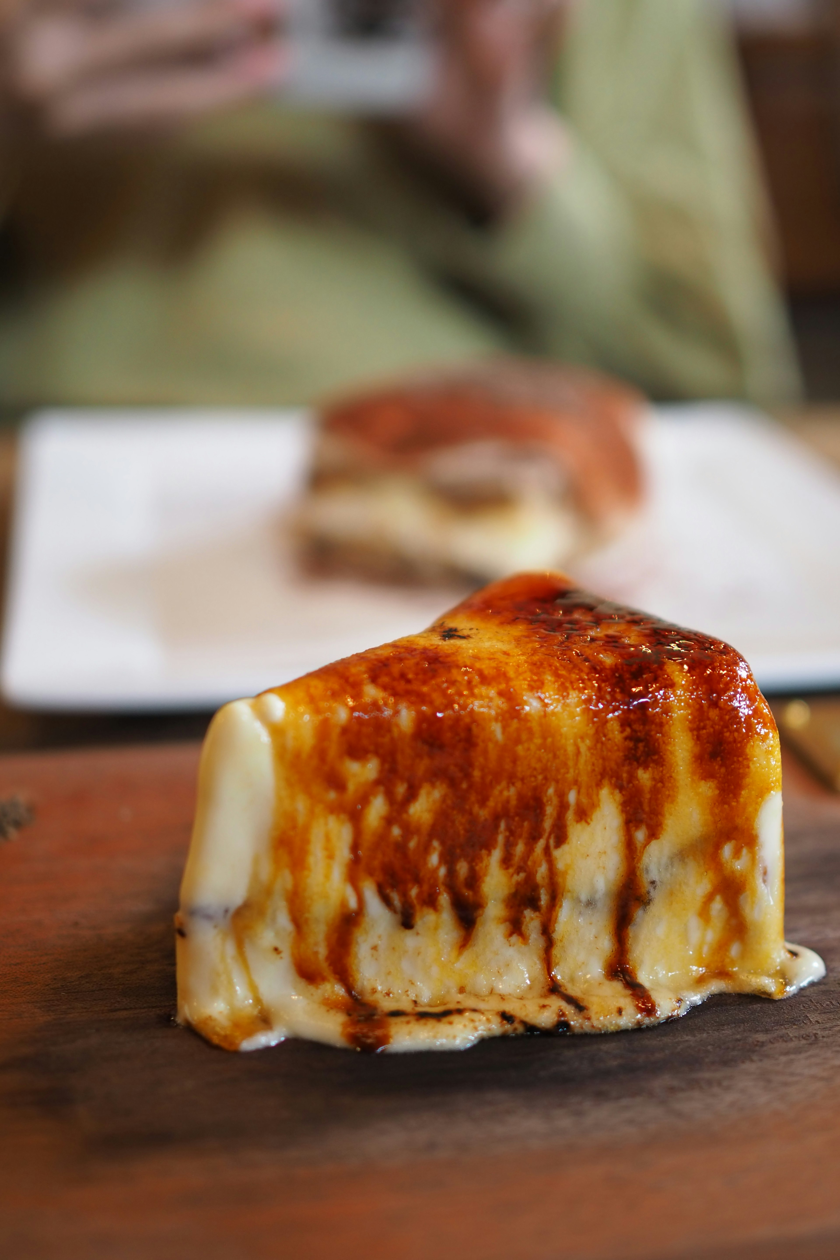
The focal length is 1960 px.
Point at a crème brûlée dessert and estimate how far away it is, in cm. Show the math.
Pixel: (489, 834)
Edge pixels: (181, 900), (776, 774)
Apparent size = √((776 − 181)² + (900 − 774)²) = 608 px
Physical size ≈ 8.3 cm
Distance = focal length × physical size ÷ apparent size = 1960 × 8.3 ÷ 608 = 26.8 cm
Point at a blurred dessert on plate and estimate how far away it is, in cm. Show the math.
Pixel: (472, 474)
Edge pixels: (301, 507), (636, 436)
Apparent size = √((636 − 301)² + (507 − 436)²) = 342 px
Physical size ≈ 9.7 cm
Distance = focal length × physical size ÷ apparent size = 1960 × 9.7 ÷ 342 = 55.6 cm
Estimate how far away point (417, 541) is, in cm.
54.9
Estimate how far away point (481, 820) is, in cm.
26.7
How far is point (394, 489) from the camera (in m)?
0.558
